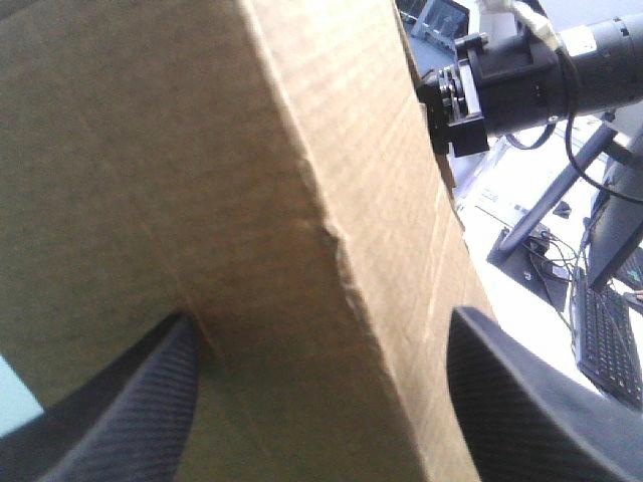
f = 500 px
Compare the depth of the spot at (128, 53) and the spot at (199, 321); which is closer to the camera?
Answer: The spot at (128, 53).
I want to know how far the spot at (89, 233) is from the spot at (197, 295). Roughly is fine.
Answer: 28 millimetres.
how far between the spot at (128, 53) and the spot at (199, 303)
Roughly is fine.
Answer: 56 millimetres.
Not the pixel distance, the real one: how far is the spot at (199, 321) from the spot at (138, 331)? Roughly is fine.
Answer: 18 millimetres.
